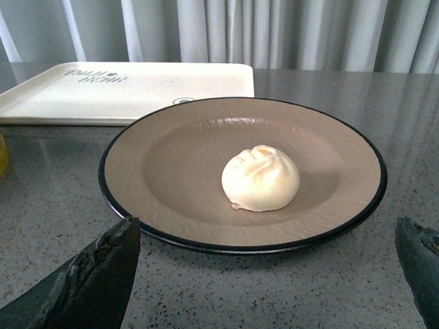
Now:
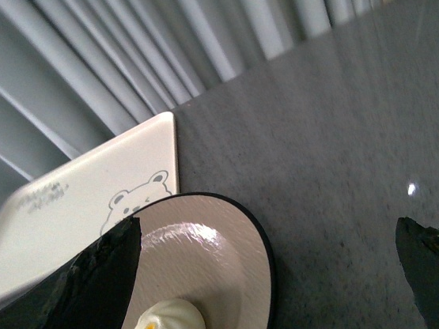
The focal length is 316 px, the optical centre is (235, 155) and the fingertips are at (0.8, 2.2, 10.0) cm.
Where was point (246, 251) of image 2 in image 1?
[347, 149]
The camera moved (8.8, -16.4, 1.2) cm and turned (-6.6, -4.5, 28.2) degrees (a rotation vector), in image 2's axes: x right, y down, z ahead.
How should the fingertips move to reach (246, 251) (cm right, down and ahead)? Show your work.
Match in image 1: (347, 149)
Lens distortion: small
With the camera's turn undone = (347, 149) rotated by (6.6, 4.5, -28.2) degrees = (351, 52)
Shift in y = 52 - 251 = -199 px
Pixels from centre = 52 - 155 = -103 px
Depth = (focal length · move down - pixels from centre · move ahead) / shift = (316 · (-16.4) - (-103) · 1.2) / (-199) = (-5182.4 - (-123.6)) / (-199) = -5058.8 / (-199) = 25.4 cm
Right of the camera = (x - centre x) · depth / focal length = (246 - 235) · 25.4 / 316 = 0.9 cm
Down from the camera = (y - centre y) · depth / focal length = (251 - 155) · 25.4 / 316 = 7.7 cm
Offset = (right, down, depth) - fingertips = (0.9, 7.7, 25.4) - (0.8, 2.2, 10.0) = (0.1, 5.5, 15.4) cm
If I closed now, would that point be between the fingertips? no
